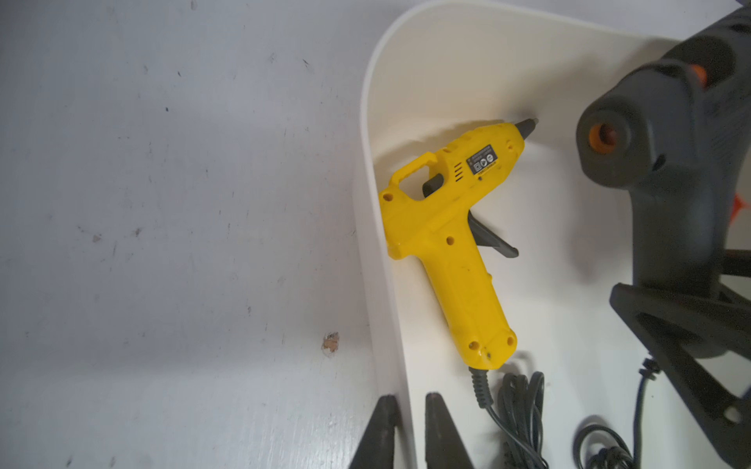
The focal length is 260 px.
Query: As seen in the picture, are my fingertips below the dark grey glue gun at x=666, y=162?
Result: yes
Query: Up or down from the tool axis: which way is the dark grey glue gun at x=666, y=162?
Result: up
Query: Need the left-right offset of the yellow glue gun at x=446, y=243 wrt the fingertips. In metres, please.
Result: 0.035 metres to the right
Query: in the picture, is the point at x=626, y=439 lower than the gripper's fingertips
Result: yes
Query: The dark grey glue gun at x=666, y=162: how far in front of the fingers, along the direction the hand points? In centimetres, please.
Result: 4.4 centimetres
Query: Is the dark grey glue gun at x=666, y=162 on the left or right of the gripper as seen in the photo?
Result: right
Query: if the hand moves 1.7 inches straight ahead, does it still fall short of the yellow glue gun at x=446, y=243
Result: yes
